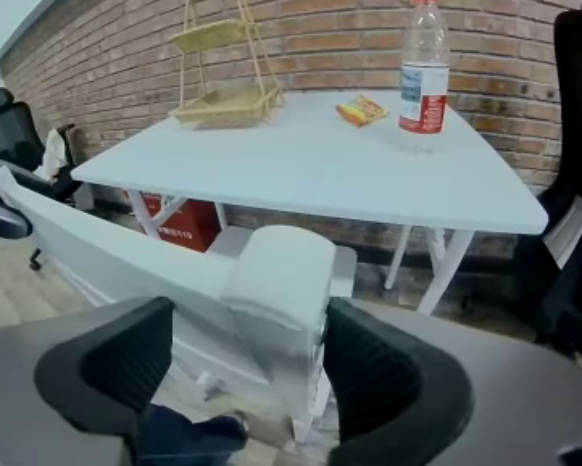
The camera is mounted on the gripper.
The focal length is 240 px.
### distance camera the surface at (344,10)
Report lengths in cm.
53.0 cm

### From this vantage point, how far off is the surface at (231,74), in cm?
73.5 cm

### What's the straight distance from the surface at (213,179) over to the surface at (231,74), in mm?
637 mm

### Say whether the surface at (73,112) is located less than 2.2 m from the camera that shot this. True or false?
True

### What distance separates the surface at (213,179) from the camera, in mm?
333 mm

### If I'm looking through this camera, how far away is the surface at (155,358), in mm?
78 mm

